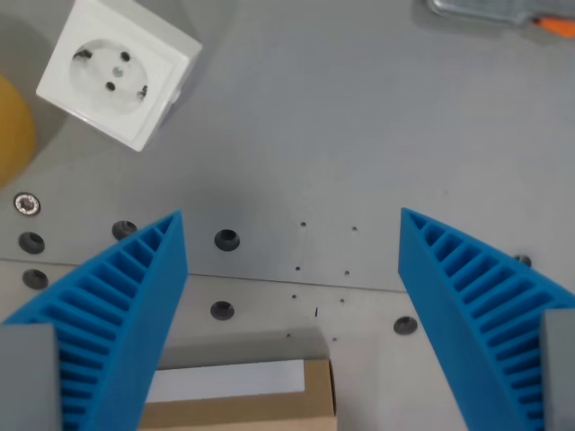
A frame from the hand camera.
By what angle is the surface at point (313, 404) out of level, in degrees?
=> 89°.
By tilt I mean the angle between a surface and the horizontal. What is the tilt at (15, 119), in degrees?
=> 89°.
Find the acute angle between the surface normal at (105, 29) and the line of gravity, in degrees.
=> 7°.
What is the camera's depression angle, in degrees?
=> 64°.
